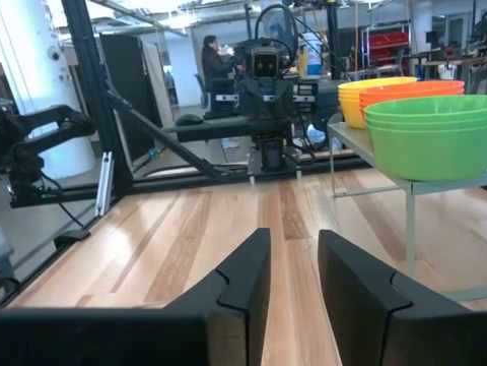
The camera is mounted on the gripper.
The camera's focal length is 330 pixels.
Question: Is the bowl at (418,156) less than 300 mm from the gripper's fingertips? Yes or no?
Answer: Yes

